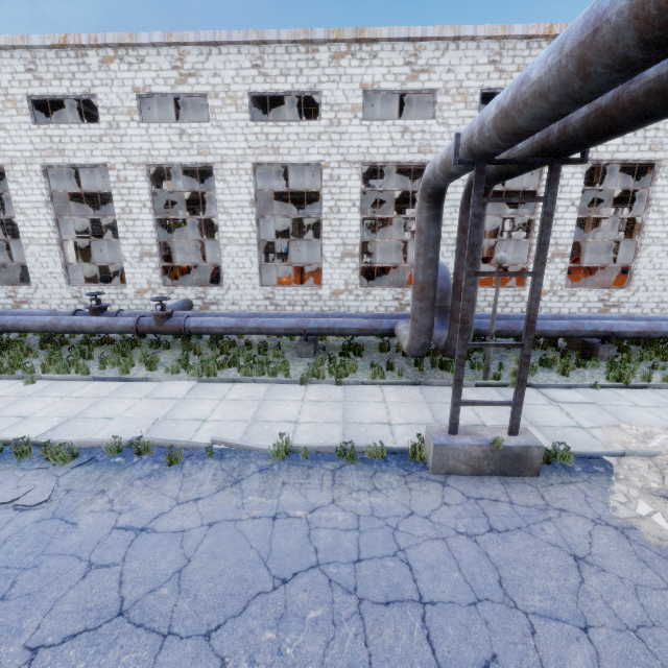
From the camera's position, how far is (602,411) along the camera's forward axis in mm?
7570

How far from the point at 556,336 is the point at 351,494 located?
9.25 metres

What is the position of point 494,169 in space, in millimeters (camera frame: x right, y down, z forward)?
(2809, -2882, 5855)

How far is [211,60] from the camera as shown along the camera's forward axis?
12891 millimetres

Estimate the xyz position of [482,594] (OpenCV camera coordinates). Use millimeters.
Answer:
(1634, 2861, 3670)

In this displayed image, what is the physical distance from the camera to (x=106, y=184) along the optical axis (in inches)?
1001

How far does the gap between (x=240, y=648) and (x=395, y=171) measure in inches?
1282

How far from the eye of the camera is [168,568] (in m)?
3.96

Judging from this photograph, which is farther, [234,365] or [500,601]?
[234,365]

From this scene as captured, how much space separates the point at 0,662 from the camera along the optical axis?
307 cm

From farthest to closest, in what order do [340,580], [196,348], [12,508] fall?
[196,348] → [12,508] → [340,580]

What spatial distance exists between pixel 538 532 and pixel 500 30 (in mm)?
15993

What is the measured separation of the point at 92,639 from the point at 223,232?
13.7 metres

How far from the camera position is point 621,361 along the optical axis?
34.1 ft

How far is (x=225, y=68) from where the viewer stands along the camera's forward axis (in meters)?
12.9

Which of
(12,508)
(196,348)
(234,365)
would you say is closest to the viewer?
(12,508)

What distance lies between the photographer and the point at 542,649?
317 centimetres

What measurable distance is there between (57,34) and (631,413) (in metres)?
22.3

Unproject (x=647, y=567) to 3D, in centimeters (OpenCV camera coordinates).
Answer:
(373, 278, 398)

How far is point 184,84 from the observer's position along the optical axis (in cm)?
1313

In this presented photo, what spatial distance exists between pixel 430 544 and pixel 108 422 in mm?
6816

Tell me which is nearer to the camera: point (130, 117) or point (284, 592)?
point (284, 592)

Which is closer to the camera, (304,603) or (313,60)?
(304,603)
